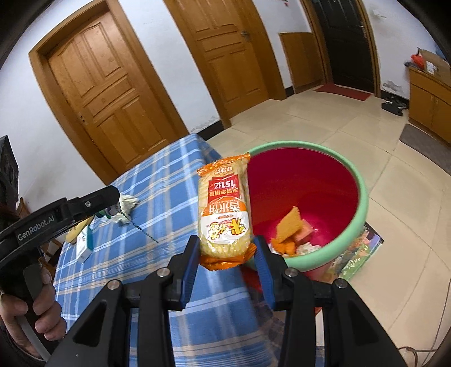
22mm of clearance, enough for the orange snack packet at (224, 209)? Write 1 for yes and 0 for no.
0

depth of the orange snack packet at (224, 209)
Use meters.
about 0.126m

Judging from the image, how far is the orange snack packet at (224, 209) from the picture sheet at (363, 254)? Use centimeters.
about 43.9cm

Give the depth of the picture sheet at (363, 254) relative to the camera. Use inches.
about 12.9in

